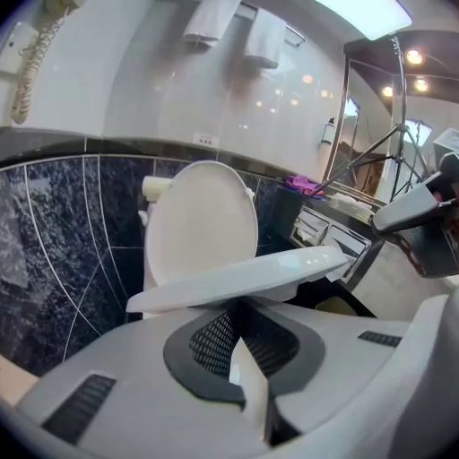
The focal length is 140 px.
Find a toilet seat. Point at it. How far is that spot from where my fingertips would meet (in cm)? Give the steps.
Where the fingertips would meet: pixel (249, 290), depth ≈ 11.0 cm
Toilet seat: pixel (250, 278), depth ≈ 8.4 cm
Forward = object depth - fingertip depth = 8.4 - 11.0 = -2.6 cm
Right of the fingertips ≈ -0.2 cm
Down from the fingertips ≈ -2.1 cm
Total distance = √(forward² + right² + down²) = √((-2.6)² + (-0.2)² + (-2.1)²) = 3.3 cm
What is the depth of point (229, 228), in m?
0.433
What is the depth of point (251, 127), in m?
0.506
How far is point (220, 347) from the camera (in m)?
0.078
